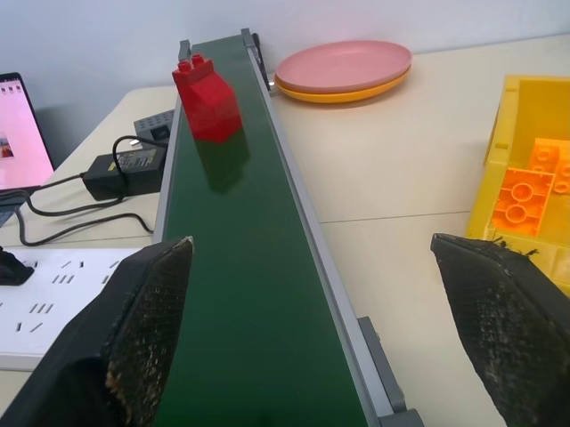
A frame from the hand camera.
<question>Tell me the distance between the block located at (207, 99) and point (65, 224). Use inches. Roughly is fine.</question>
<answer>8 in.</answer>
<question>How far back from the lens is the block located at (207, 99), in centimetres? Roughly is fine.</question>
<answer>29 cm.</answer>
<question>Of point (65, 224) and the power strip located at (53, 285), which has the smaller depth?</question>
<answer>The power strip located at (53, 285).</answer>
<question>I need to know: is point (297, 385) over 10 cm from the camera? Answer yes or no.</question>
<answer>Yes.</answer>
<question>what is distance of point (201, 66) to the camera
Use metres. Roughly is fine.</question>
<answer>0.29 m.</answer>
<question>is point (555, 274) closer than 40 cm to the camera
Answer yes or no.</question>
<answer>Yes.</answer>
